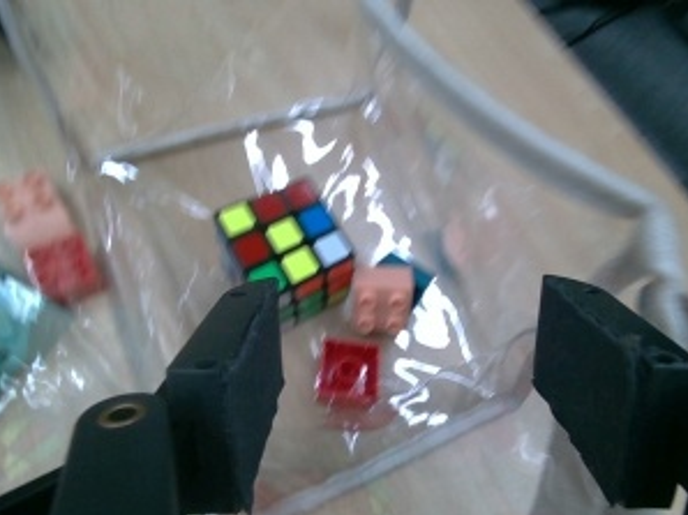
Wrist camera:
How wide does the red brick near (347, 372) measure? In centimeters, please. 3.2 cm or so.
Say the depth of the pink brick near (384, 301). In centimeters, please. It's roughly 28.1 cm from the lens.
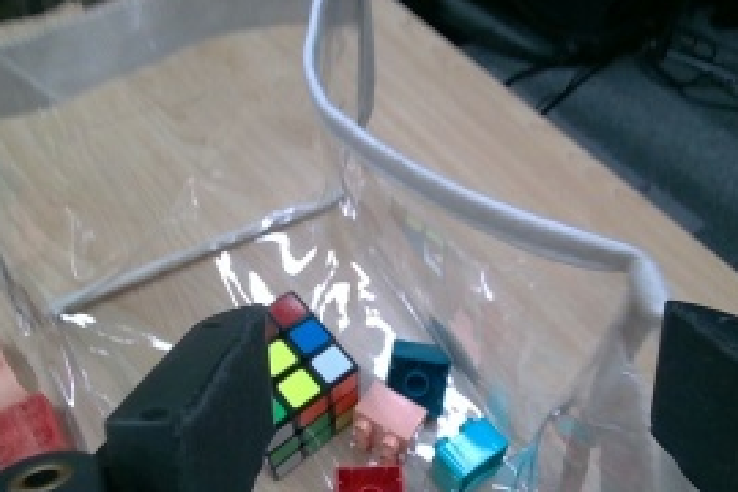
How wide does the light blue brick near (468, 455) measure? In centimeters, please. 2.6 cm or so.
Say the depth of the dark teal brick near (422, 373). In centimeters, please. It's roughly 31.1 cm from the lens.
